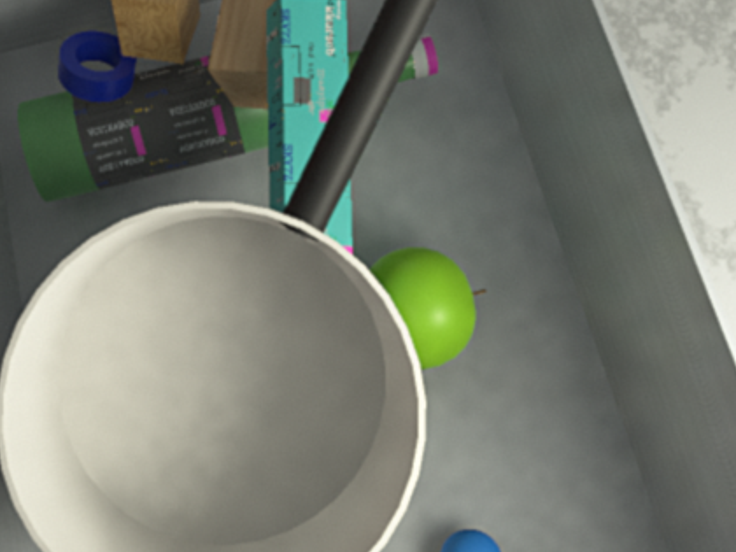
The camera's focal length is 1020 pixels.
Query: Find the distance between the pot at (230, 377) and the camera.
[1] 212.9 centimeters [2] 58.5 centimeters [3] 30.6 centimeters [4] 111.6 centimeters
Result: [2]
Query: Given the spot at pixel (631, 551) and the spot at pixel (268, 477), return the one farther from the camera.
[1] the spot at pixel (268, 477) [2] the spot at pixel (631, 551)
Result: [2]
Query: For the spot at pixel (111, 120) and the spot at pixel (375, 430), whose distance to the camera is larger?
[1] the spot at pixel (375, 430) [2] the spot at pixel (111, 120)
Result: [2]
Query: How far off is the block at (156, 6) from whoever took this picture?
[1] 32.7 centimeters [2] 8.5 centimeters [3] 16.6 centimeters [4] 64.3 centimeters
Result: [4]
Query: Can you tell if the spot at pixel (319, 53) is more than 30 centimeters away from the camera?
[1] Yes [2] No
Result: [1]
